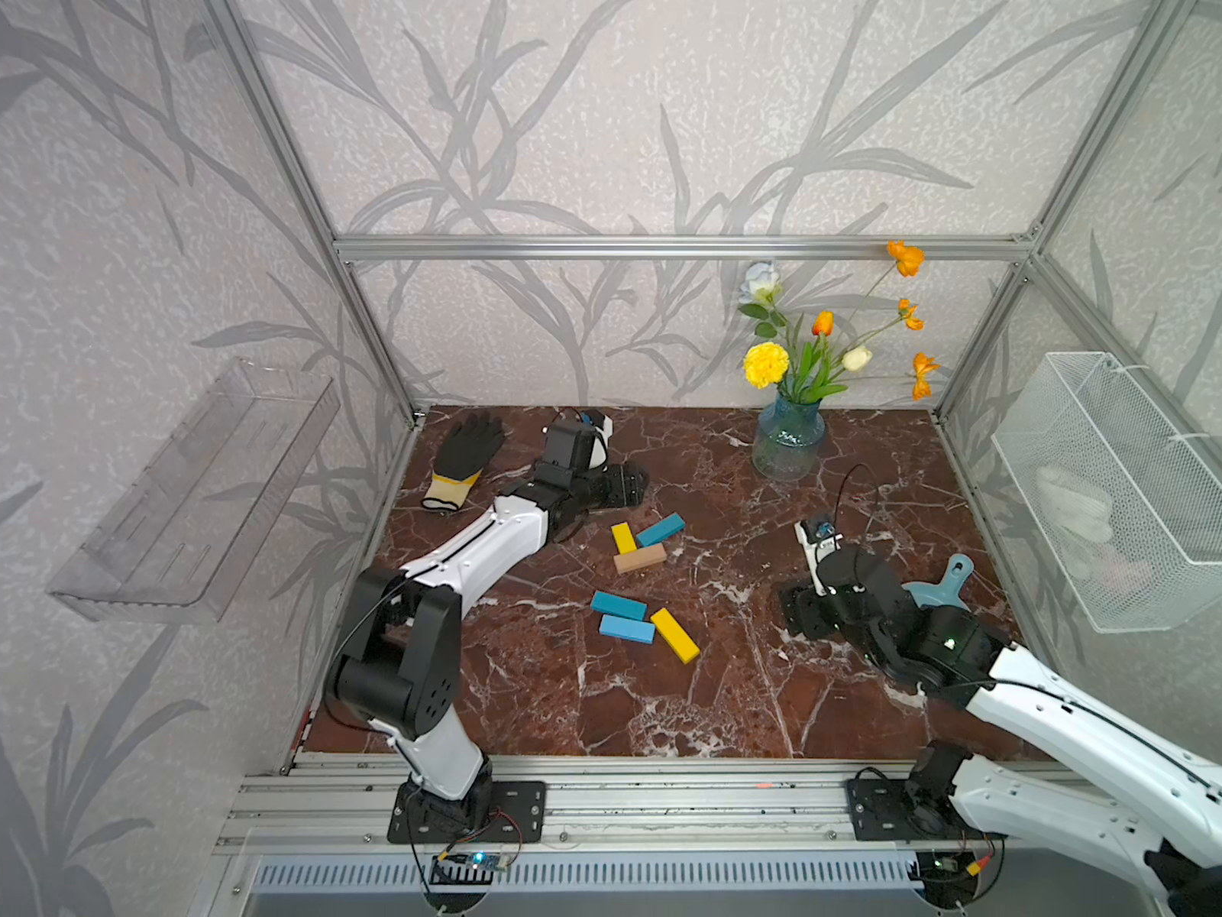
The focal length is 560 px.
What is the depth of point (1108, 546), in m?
0.753
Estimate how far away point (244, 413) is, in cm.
78.6
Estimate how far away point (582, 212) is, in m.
0.941
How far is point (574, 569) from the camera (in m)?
0.990
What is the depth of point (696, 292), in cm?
105.9
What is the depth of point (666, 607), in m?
0.935
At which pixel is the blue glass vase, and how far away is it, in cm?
(787, 442), 102.7 cm
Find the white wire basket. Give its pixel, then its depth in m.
(1112, 497), 0.782 m
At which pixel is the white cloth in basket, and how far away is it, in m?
(1075, 508), 0.772 m
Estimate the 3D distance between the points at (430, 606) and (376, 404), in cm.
82.5
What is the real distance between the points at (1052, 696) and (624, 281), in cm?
86.5
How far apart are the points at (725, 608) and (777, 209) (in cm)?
67.4
